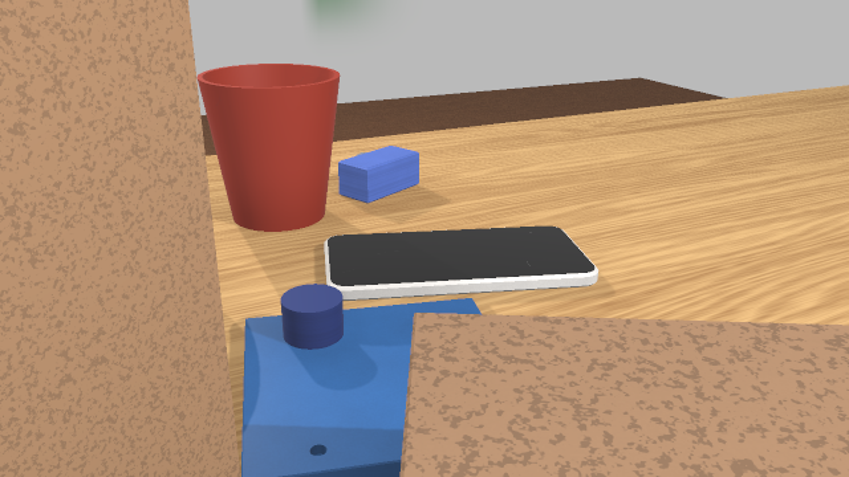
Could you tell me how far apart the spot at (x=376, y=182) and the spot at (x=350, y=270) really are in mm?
128 mm
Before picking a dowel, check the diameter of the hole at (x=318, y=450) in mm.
6 mm
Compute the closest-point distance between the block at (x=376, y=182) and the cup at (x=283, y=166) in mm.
19 mm
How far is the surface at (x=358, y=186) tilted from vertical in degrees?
0 degrees
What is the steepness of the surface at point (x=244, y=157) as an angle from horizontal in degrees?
82 degrees
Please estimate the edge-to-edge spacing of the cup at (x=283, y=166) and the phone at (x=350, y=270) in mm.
36 mm
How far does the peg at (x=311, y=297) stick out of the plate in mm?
18 mm
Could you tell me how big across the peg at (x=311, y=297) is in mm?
26 mm
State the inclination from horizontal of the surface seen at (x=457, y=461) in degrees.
0 degrees
